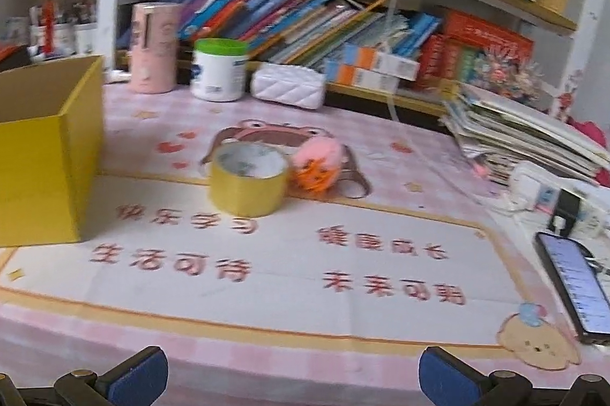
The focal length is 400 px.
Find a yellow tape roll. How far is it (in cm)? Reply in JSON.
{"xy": [238, 161], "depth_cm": 43.1}
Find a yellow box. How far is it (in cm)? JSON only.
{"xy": [9, 178], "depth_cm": 25.1}
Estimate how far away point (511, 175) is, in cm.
54.9
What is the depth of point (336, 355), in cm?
27.4
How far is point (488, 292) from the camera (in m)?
0.359
